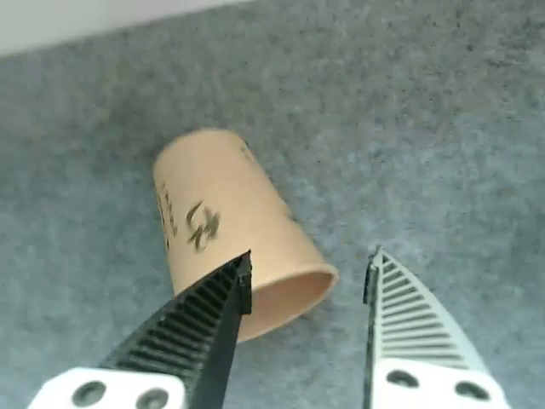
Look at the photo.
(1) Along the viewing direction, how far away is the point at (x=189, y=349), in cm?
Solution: In this image, the depth of the point at (x=189, y=349) is roughly 8.9 centimetres.
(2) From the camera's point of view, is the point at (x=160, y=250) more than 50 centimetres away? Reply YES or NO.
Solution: NO.
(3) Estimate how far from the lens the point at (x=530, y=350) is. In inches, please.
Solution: From where the picture was taken, the point at (x=530, y=350) is about 6.7 inches away.
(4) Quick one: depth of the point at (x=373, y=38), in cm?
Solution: Looking through the camera, the point at (x=373, y=38) is about 23.4 centimetres away.
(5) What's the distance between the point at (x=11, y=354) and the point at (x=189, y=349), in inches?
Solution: The point at (x=11, y=354) and the point at (x=189, y=349) sit about 8.9 inches from each other.
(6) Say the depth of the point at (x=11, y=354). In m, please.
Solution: The distance between the lens and the point at (x=11, y=354) is 0.248 metres.
